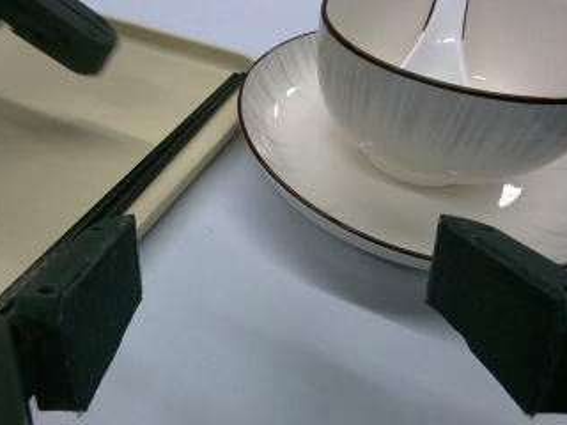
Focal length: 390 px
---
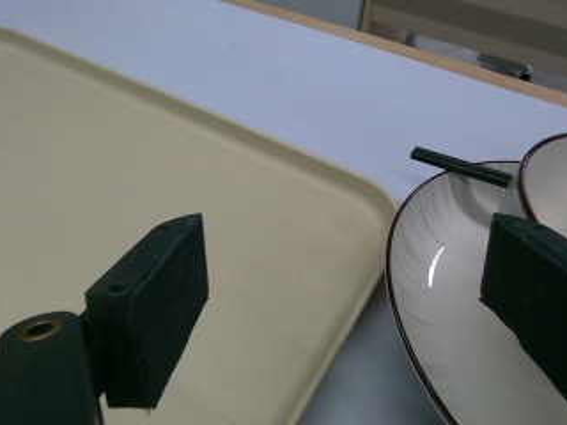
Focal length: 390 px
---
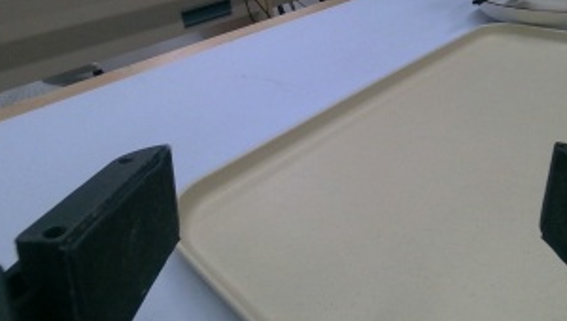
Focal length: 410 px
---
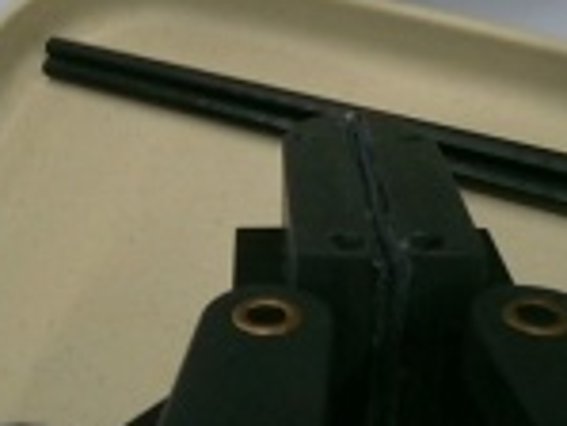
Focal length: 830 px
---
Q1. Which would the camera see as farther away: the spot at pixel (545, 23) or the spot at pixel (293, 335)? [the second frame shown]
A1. The spot at pixel (545, 23)

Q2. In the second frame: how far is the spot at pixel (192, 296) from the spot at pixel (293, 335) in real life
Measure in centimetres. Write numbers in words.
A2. Eight centimetres

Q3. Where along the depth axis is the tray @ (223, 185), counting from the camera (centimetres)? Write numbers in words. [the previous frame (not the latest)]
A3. Twenty-four centimetres

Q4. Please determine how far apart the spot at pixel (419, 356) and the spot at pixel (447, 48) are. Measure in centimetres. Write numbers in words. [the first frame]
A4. Fourteen centimetres

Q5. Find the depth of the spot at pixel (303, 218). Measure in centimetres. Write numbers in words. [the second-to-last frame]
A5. Twenty-two centimetres

